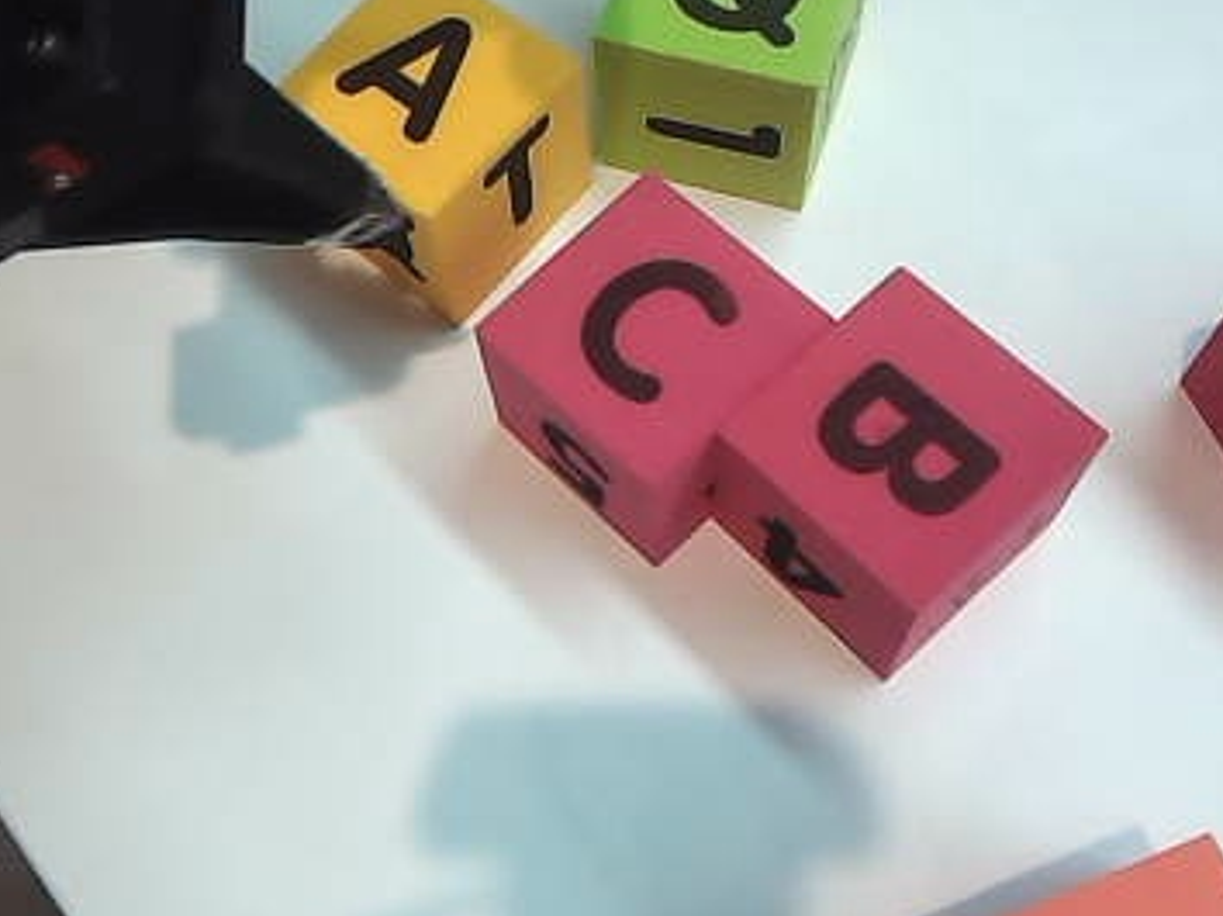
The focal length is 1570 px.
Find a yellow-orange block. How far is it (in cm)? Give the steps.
Position in the image: (450, 91)
Endpoints: (338, 28), (549, 222)
Size in pixels = √((549 − 338)² + (222 − 28)²) = 287 px
Real size ≈ 6.6 cm
Depth = focal length × real size / size in pixels = 1570 × 6.6 / 287 = 36.1 cm
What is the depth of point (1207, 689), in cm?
31.9
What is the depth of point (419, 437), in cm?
36.5
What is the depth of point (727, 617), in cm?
33.9
